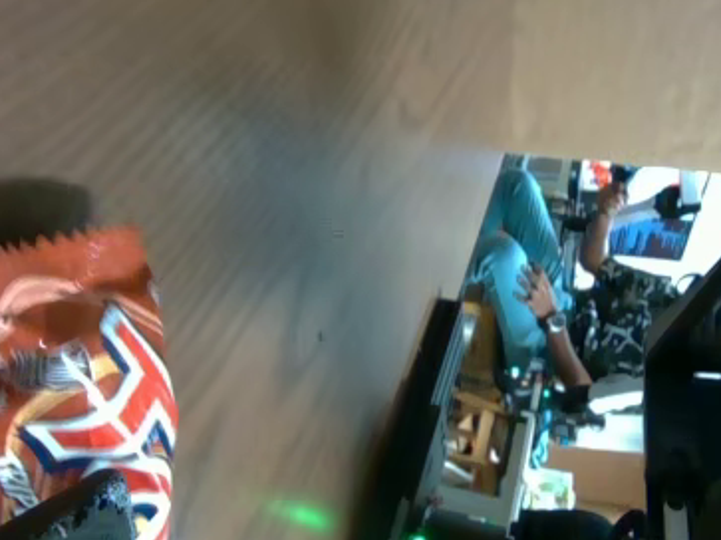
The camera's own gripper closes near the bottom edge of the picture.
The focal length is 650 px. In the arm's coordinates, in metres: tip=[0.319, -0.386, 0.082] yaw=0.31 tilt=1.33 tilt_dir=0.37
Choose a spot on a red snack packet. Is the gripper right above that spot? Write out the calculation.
Red snack packet: pixel (70, 413)
Going straight down, the gripper lands at: (30, 440)
Gap right in the image ~ 0.003 m
Gap up in the image ~ 0.004 m
Image right, in the arm's axes = (cos(yaw), sin(yaw)) = (cos(0.31), sin(0.31)) = (0.952, 0.305)
Image up, in the arm's axes = (-sin(yaw), cos(yaw)) = (-0.305, 0.952)
Move = gap right * image right + gap up * image up = 0.003 * (0.952, 0.305) + 0.004 * (-0.305, 0.952) = (0.002, 0.005) m
New position = tip + move = (0.319, -0.386) + (0.002, 0.005) = (0.321, -0.381) m
Length of the move = sqrt(0.002**2 + 0.005**2) = 0.005 m
Lined up (within 0.02 m)? 0.005 < 0.02, so yes
